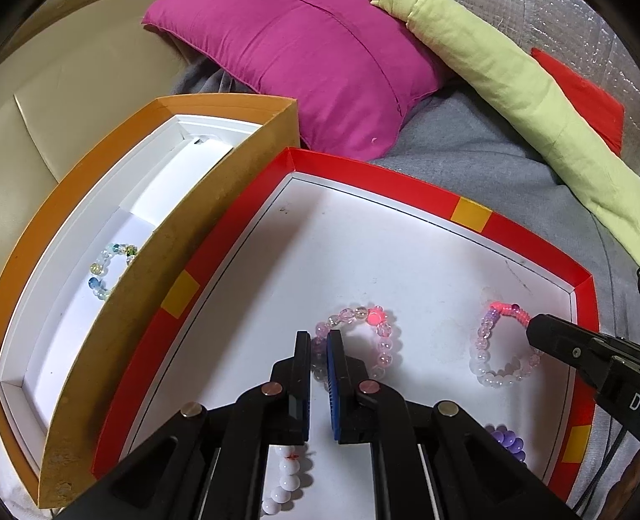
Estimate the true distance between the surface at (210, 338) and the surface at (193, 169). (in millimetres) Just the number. 156
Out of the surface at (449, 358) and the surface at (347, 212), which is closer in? surface at (449, 358)
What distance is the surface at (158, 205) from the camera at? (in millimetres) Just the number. 188
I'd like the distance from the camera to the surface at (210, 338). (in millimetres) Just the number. 136
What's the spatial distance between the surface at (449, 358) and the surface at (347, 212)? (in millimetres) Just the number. 117
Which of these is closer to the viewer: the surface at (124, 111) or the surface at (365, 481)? surface at (365, 481)
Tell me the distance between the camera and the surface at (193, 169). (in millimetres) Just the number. 205
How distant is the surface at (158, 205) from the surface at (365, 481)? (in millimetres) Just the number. 246
